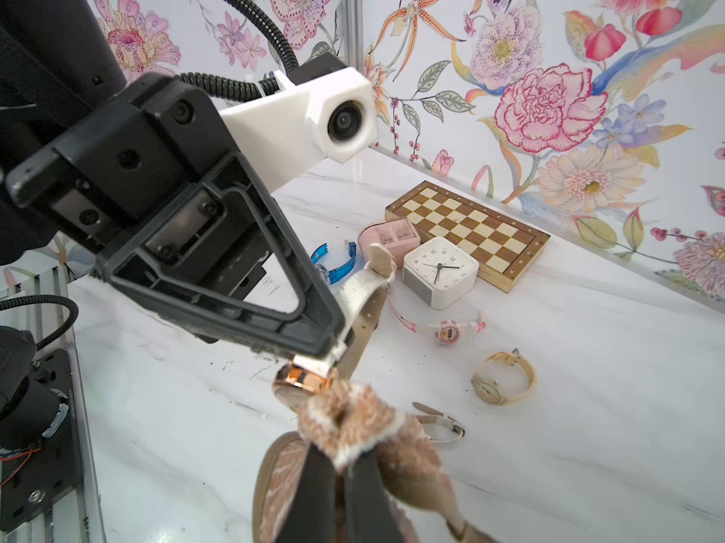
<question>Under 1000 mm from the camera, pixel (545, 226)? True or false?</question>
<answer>True.</answer>
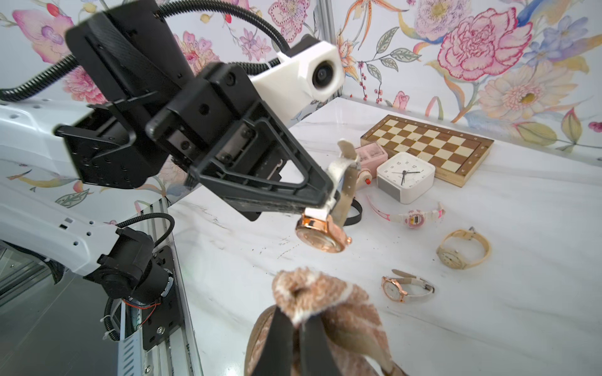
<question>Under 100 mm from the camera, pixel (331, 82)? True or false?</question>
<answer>False.</answer>
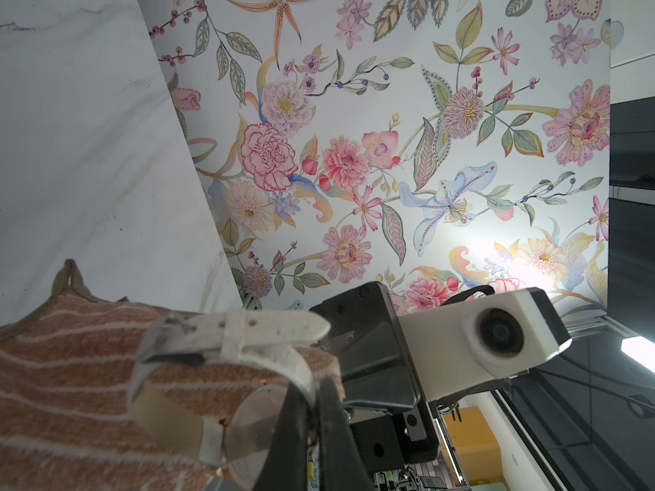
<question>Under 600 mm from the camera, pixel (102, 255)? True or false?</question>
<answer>True.</answer>
